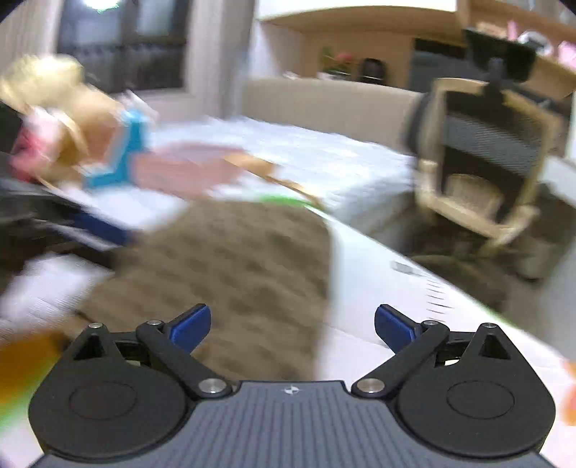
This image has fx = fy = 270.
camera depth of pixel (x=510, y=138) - 0.595 m
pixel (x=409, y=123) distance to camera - 0.834 m
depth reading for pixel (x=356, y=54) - 1.567 m
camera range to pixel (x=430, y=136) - 0.837 m
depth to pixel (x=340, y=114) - 1.334 m
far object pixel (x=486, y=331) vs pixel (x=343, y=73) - pixel (x=343, y=73)
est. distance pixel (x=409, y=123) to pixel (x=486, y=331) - 0.965 m
